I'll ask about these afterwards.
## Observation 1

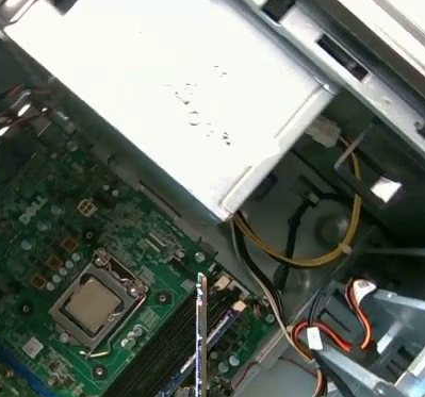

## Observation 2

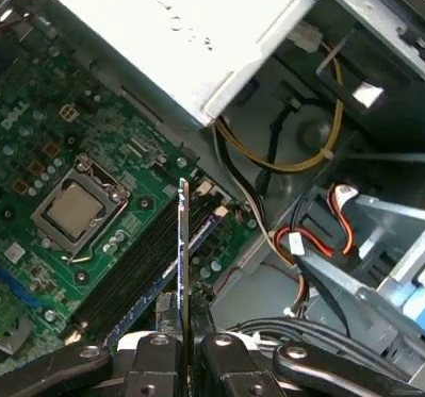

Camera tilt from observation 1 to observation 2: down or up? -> Down
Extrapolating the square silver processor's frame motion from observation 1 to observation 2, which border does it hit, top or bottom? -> Top
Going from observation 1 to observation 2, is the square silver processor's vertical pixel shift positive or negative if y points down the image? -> Negative
